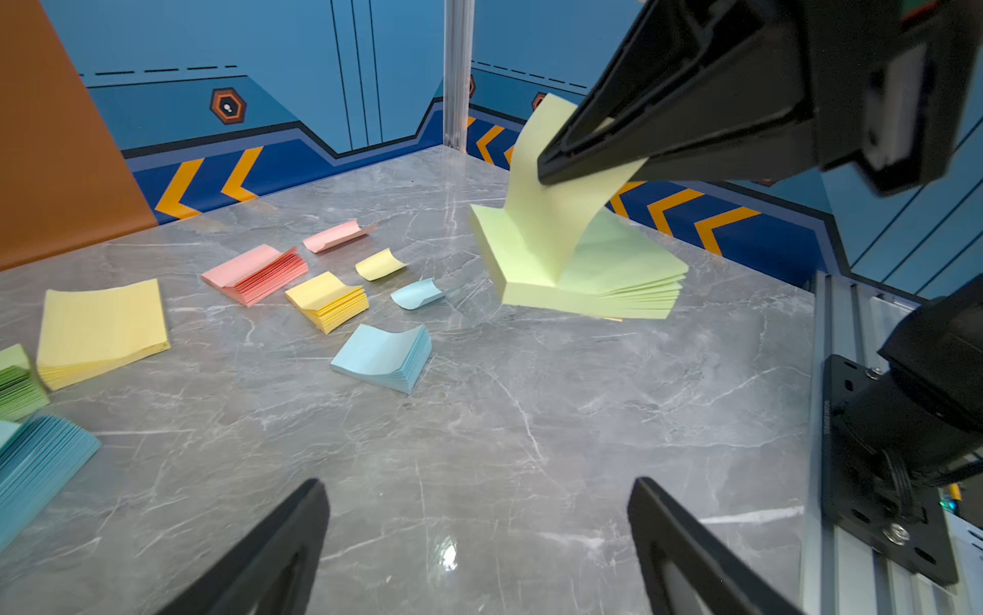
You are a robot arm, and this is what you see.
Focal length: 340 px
Operator: how far forward must the claw go to be level with the curled pink sheet at (346, 231)
(Unit: centimeters)
Robot: 39.3
Operator: how much to nudge the hand left or right for the curled pink sheet at (346, 231)
(Unit: centimeters) Count right as positive.
Robot: -18.1
